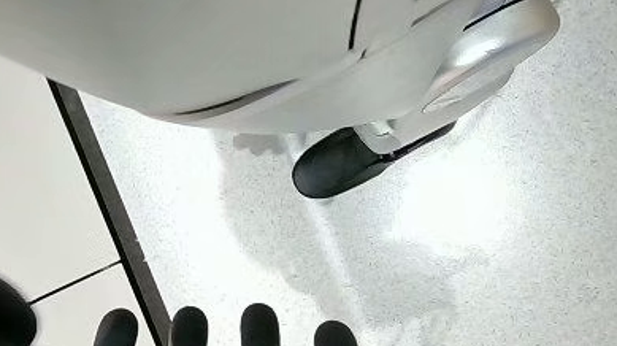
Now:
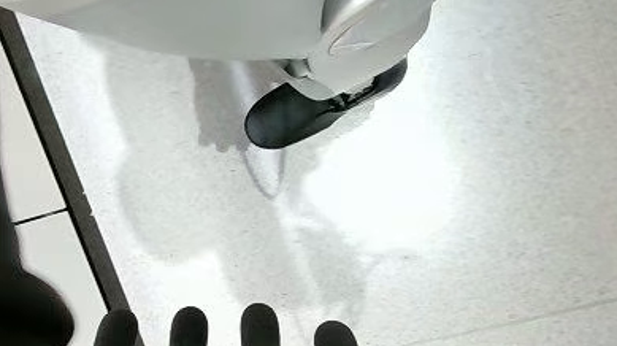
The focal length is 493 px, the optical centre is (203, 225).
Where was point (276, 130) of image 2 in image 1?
[326, 181]
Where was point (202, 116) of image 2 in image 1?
[248, 165]
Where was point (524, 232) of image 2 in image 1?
[595, 276]
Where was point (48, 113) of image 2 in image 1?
[102, 166]
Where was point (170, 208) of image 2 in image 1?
[219, 253]
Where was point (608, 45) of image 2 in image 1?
out of view
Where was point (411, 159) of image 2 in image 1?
[466, 201]
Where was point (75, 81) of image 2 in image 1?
[126, 135]
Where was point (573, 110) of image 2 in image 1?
out of view
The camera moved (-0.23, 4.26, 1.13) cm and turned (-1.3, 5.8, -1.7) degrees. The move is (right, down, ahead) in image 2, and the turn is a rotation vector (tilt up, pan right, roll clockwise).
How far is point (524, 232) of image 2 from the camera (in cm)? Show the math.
Same point in image 1: (595, 276)
Lens distortion: too large to triangulate
Depth ≈ 54.1 cm
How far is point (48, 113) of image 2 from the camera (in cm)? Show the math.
Same point in image 1: (102, 166)
Lens distortion: small
With the camera's turn undone = (102, 166) rotated by (1.3, -5.8, 1.7) degrees = (50, 149)
Parallax in y = 149 − 113 = 36 px
Pixels from centre = 149 − 225 = -76 px
Depth = (focal length × move down − pixels from centre × move ahead) / parallax = (493 × 4.26 − (-76) × 1.13) / 36 = (2100.18 − (-85.88)) / 36 = 2186.06 / 36 = 60.7 cm
